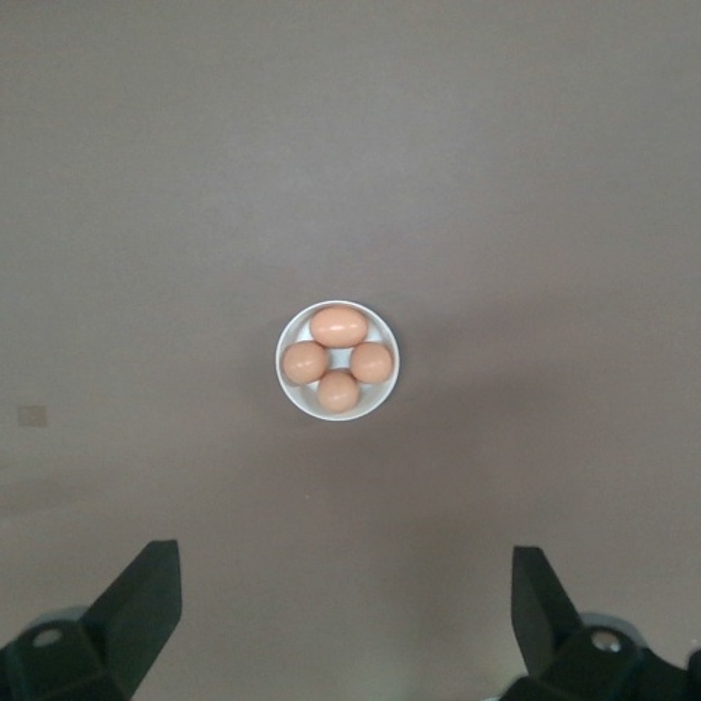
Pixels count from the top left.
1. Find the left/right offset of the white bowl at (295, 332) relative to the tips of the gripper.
7.9 cm left
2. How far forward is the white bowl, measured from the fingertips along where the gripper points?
40.8 cm
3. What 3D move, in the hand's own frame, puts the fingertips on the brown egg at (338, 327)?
3.5 cm left; 3.9 cm up; 38.8 cm forward
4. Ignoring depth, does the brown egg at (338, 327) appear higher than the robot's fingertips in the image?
yes
